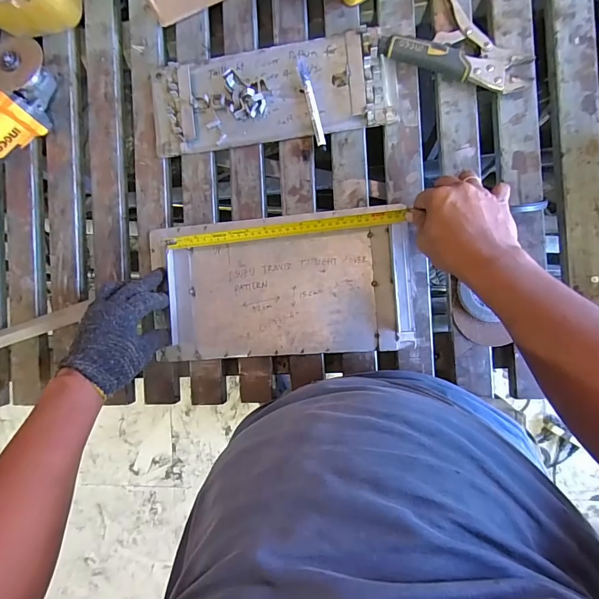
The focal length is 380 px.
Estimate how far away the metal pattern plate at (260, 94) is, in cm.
54.7
